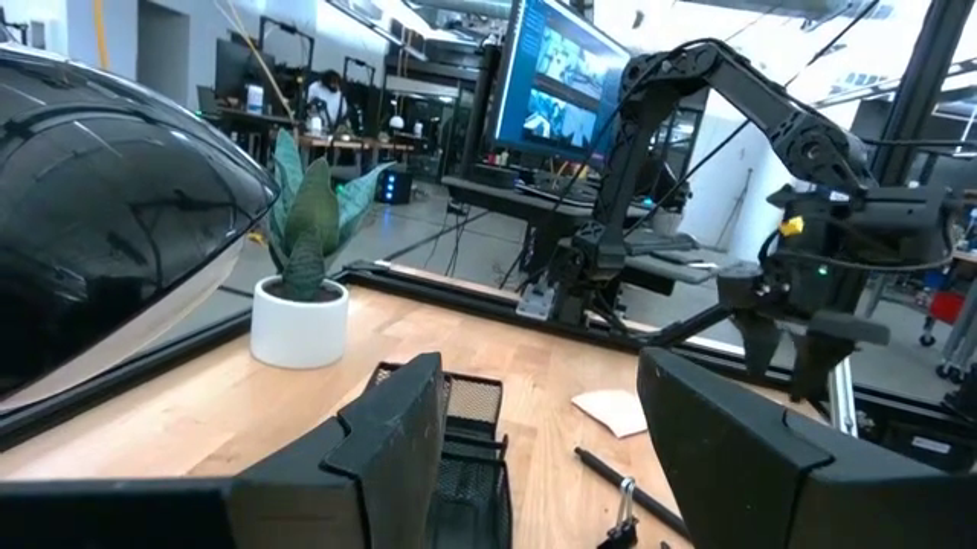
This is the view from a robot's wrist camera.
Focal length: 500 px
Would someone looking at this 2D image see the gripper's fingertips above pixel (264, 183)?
no
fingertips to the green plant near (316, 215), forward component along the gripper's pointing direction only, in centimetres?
approx. 38.2 cm
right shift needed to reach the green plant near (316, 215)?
no
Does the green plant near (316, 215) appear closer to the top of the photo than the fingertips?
yes
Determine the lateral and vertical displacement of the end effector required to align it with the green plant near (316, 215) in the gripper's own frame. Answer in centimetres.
left 18.5 cm, down 5.1 cm
